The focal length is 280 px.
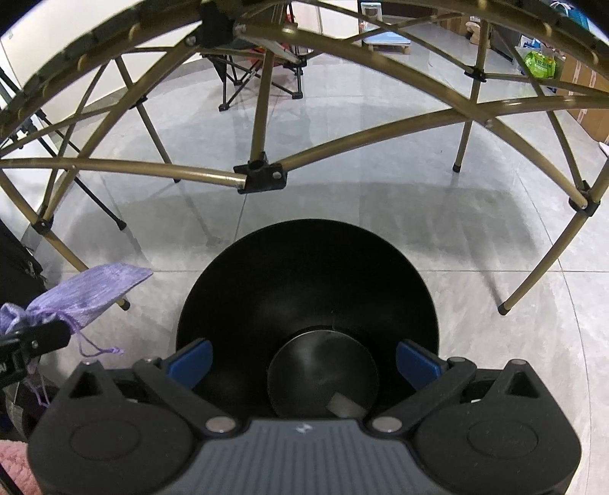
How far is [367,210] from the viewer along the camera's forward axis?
63.1 centimetres

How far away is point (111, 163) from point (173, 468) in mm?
295

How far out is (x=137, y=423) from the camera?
0.050m

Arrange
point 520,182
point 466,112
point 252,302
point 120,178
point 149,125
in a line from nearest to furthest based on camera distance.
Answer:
point 466,112 → point 252,302 → point 149,125 → point 520,182 → point 120,178

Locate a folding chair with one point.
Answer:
[263, 64]

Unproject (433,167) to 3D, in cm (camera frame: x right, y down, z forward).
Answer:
(35.6, -30.1, 69.2)

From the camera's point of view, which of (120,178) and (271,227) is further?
(120,178)

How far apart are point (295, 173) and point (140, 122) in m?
1.059

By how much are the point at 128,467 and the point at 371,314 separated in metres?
0.350

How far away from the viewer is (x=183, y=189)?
75.5cm

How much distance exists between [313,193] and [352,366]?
1.384 ft

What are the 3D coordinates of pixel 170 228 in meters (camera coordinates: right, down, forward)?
(-0.356, -0.123, 0.678)

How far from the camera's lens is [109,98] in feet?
4.919

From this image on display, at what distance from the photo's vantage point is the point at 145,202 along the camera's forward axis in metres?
0.755

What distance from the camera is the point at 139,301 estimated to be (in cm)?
57.6

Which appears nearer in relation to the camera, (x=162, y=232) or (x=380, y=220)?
(x=380, y=220)

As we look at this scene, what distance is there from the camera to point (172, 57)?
0.488 feet

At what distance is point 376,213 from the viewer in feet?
2.048
